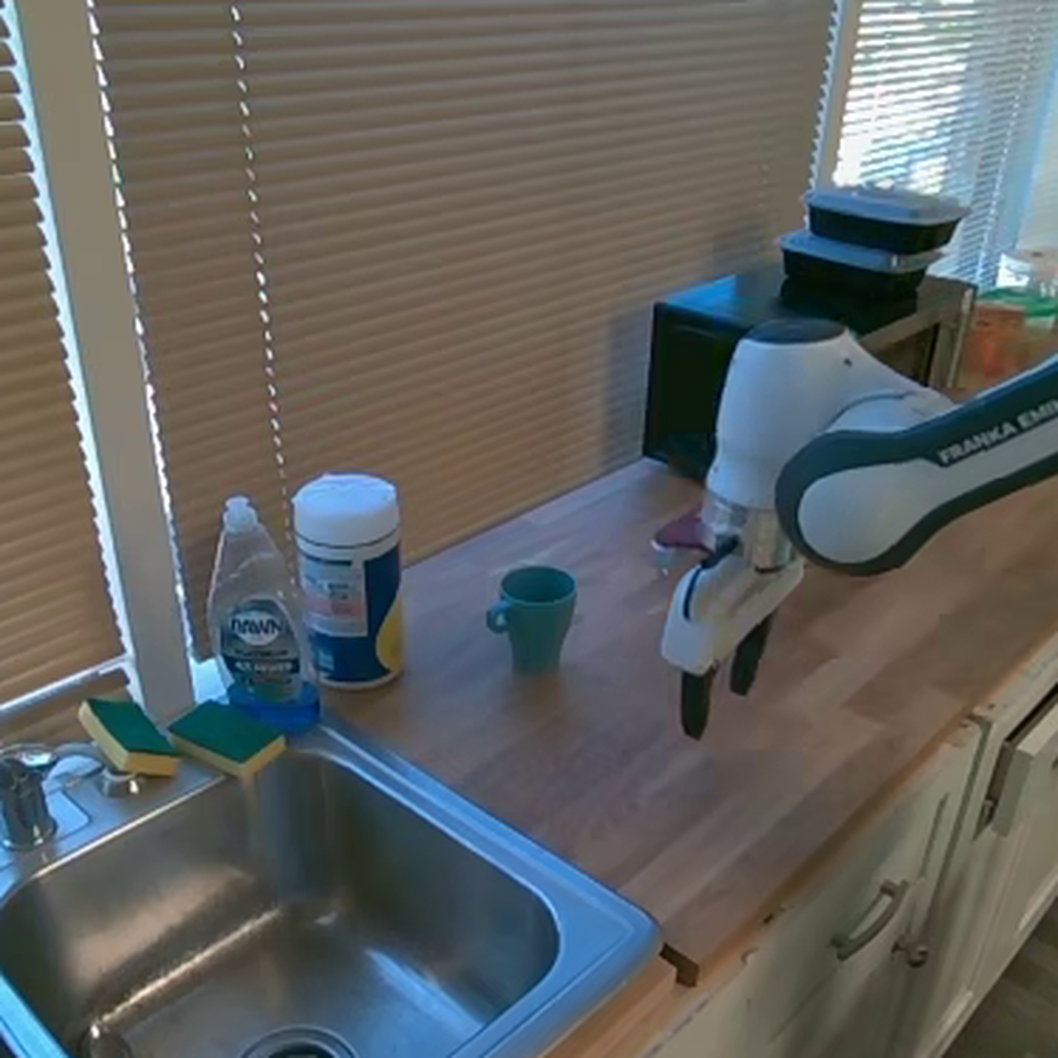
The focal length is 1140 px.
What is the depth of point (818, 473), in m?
0.736
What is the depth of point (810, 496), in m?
0.741
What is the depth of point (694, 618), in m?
0.864
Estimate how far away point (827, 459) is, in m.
0.734
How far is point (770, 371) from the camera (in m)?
0.807
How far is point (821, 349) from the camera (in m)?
0.795
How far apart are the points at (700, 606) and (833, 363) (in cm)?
19.7
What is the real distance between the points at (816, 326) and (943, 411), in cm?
10.7
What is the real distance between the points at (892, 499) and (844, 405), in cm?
12.4
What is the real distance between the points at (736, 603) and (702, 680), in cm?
7.2
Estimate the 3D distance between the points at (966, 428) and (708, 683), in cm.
31.3
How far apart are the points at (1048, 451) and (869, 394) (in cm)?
15.2
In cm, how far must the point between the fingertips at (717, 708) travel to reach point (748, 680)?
4.3
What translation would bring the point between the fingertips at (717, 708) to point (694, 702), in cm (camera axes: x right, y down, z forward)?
-3.2, -0.9, -5.6
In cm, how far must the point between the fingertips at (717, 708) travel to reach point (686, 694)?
6.9
